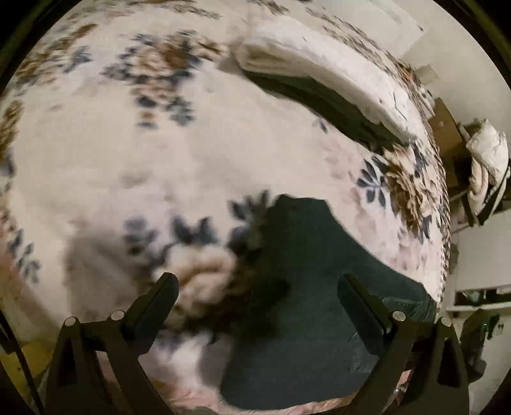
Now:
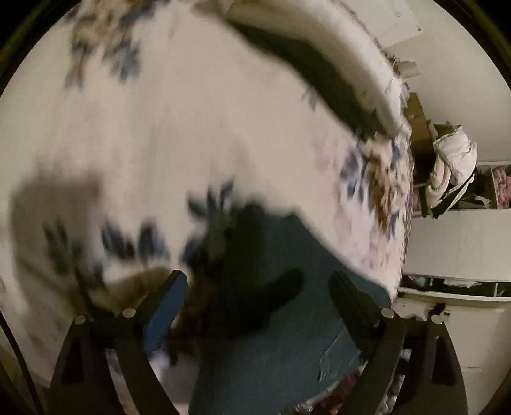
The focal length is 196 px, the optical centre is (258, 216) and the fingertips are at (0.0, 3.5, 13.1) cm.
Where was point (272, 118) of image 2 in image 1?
[290, 142]
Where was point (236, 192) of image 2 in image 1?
[267, 198]
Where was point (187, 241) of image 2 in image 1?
[232, 234]
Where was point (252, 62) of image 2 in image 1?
[270, 101]
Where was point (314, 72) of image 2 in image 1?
[323, 101]
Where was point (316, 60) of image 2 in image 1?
[322, 91]
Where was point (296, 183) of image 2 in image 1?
[316, 189]
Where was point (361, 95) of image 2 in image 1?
[366, 112]
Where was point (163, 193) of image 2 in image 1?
[215, 200]
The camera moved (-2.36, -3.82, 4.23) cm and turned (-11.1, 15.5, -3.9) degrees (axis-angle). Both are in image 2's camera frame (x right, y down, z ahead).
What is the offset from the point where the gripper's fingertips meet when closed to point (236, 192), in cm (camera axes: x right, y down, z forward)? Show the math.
In image 1: (267, 198)
Lens distortion: small
Corrected for the turn = (267, 198) rotated by (11.1, -15.5, 3.9) degrees = (215, 156)
Parallax in y = 156 - 192 = -36 px
Pixels from centre = 156 - 216 = -60 px
Depth = (focal length × move down - pixels from centre × move ahead) / parallax = (196 × (-3.82) - (-60) × 4.23) / (-36) = (-748.72 - (-253.8)) / (-36) = -494.92 / (-36) = 13.7 cm
Right of the camera = (x - centre x) × depth / focal length = (236 - 258) × 13.7 / 196 = -1.5 cm
Down from the camera = (y - centre y) × depth / focal length = (192 - 216) × 13.7 / 196 = -1.7 cm
From the fingertips = (right, down, depth) - fingertips = (-1.5, -1.7, 13.7) - (0.0, 3.5, 13.1) = (-1.5, -5.2, 0.6) cm
Between the fingers? no
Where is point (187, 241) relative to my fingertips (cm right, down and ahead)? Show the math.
In image 1: (232, 234)
Lens distortion: small
Corrected for the turn = (232, 234) rotated by (11.1, -15.5, 3.9) degrees = (174, 192)
Parallax in y = 192 - 241 = -49 px
Pixels from centre = 192 - 216 = -24 px
Depth = (focal length × move down - pixels from centre × move ahead) / parallax = (196 × (-3.82) - (-24) × 4.23) / (-49) = (-748.72 - (-101.52)) / (-49) = -647.2 / (-49) = 13.2 cm
Right of the camera ≈ -5.0 cm
Down from the camera ≈ 1.8 cm
From the fingertips = (right, down, depth) - fingertips = (-5.0, 1.8, 13.2) - (0.0, 3.5, 13.1) = (-5.0, -1.7, 0.1) cm
Between the fingers? no
